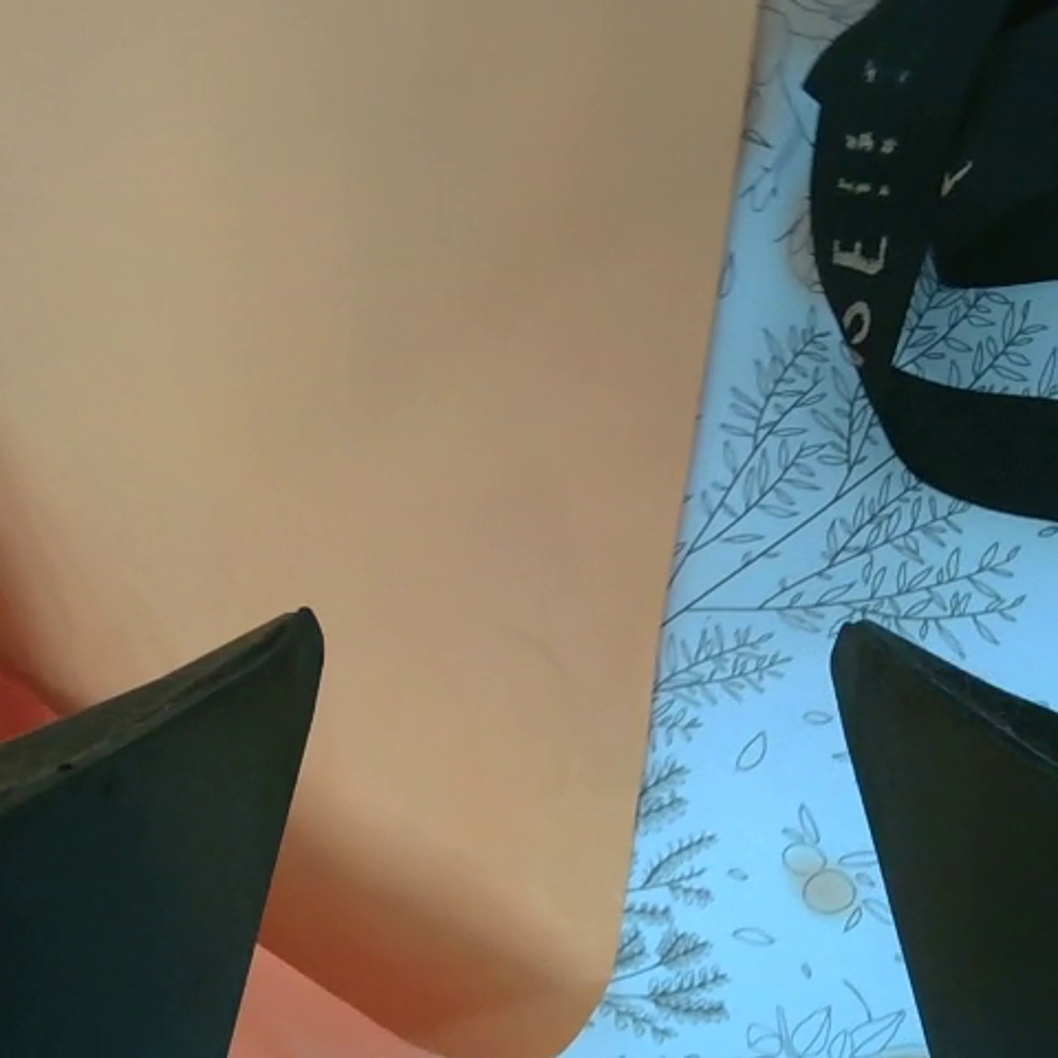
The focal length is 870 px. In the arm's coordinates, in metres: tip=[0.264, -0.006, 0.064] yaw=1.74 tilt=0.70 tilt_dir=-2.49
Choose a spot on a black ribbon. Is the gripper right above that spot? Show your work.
Black ribbon: at (1028, 142)
Where the gripper would land: (662, 555)
Offset right in the picture ~ 0.062 m
Offset up in the picture ~ 0.079 m
Picture right, in the arm's axes = (cos(yaw), sin(yaw)) = (cos(1.74), sin(1.74)) = (-0.168, 0.986)
Picture up, in the arm's axes = (-sin(yaw), cos(yaw)) = (-0.986, -0.168)
Move = offset right * picture right + offset up * picture up = 0.062 * (-0.168, 0.986) + 0.079 * (-0.986, -0.168) = (-0.088, 0.048) m
Goal = tip + move = (0.264, -0.006) + (-0.088, 0.048) = (0.176, 0.042) m
Length of the move = sqrt((-0.088)**2 + 0.048**2) = 0.100 m
Lined up (within 0.02 m)? 0.100 >= 0.02, so no
